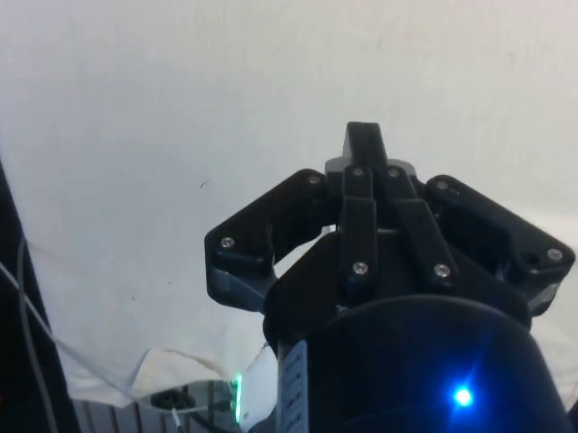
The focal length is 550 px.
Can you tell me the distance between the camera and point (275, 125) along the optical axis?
589 mm

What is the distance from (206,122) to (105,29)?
0.130 meters

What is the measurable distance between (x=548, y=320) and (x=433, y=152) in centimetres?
33.2

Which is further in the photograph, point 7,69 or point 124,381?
point 124,381

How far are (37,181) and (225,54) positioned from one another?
271mm

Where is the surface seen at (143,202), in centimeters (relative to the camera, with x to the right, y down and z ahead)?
(-17.5, -2.8, 65.3)

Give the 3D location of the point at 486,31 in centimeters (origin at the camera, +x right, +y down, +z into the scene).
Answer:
(18.6, -18.6, 52.8)

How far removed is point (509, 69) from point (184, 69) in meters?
0.324

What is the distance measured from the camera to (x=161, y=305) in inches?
29.82

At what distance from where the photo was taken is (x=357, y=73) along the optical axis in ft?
1.816

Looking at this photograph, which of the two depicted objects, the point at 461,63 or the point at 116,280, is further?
the point at 116,280

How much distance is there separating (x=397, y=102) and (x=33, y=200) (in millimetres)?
433

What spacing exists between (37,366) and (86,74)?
0.475 meters

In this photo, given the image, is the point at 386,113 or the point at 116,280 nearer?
the point at 386,113

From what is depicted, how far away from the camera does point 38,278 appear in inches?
28.66

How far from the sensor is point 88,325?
783 mm

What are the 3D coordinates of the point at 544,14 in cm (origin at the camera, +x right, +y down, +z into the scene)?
(23.7, -19.8, 51.8)

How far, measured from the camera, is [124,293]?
29.33 inches

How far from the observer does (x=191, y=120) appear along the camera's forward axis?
0.587 metres

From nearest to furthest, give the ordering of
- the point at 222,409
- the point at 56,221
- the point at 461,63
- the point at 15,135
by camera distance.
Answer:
the point at 461,63
the point at 15,135
the point at 56,221
the point at 222,409

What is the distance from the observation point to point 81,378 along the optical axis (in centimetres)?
85.6

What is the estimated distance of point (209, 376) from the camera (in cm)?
85.1

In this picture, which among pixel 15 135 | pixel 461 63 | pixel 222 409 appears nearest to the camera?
pixel 461 63
